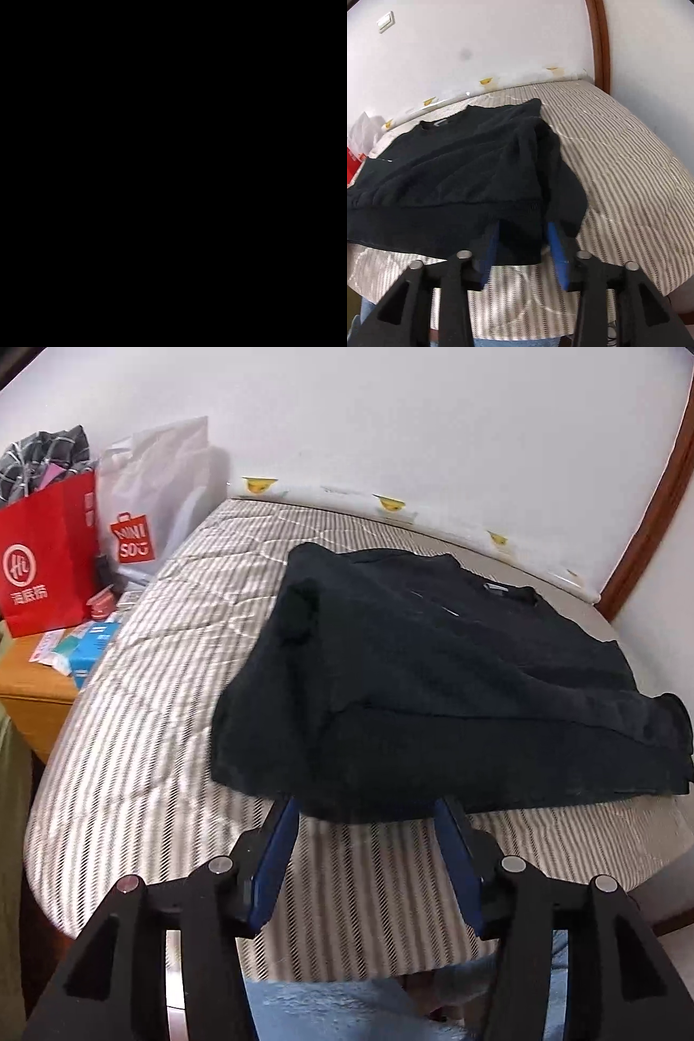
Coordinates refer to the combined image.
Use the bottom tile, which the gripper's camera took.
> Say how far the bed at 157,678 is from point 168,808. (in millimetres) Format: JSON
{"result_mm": 96}
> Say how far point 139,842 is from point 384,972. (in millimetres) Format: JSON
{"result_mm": 136}
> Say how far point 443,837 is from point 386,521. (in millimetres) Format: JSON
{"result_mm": 581}
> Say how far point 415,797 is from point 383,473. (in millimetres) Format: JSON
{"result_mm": 604}
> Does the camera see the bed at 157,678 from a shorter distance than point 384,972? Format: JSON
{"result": false}
